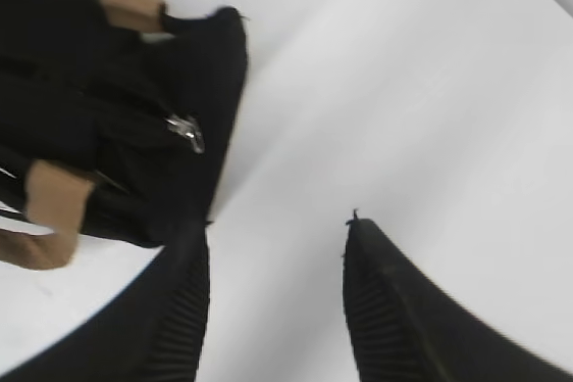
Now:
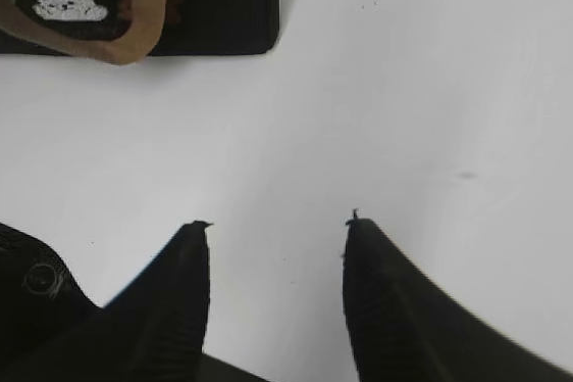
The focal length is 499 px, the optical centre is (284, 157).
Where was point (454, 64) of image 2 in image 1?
hidden
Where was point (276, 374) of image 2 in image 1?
out of view
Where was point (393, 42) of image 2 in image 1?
[304, 267]
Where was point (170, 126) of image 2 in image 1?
[82, 294]
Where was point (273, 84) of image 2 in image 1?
hidden
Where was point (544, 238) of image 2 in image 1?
out of view
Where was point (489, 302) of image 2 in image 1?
out of view
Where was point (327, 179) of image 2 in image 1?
[207, 378]
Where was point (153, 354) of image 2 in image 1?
on the gripper
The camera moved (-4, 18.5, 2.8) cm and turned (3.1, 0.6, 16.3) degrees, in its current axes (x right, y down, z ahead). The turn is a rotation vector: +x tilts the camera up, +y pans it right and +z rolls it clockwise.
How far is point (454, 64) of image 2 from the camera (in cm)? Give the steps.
Match in image 1: hidden, so can't triangulate
Depth by eye ≈ 36.6 cm
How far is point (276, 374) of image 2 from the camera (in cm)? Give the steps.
Match in image 1: out of view, so can't triangulate
Depth by eye ≈ 32.5 cm
